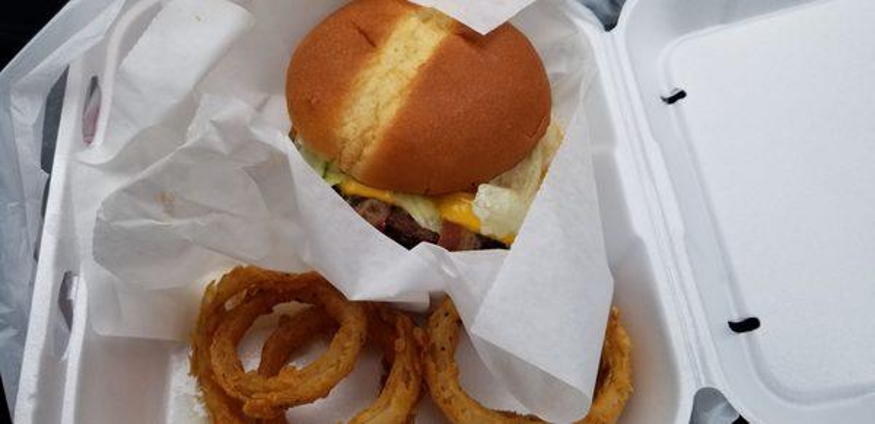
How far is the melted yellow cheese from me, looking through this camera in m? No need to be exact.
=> approx. 0.54 metres
